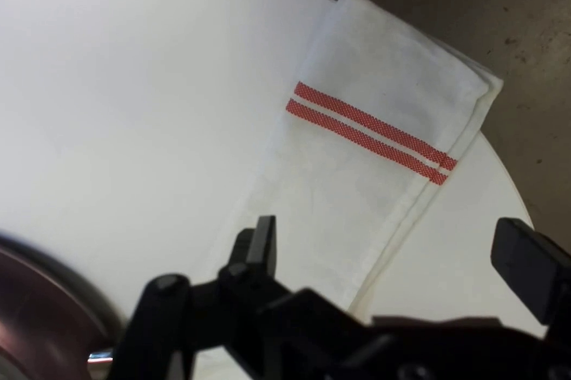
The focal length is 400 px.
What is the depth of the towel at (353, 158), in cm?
33.8
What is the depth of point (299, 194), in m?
0.334
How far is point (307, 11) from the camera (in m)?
0.275
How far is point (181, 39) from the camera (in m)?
0.283
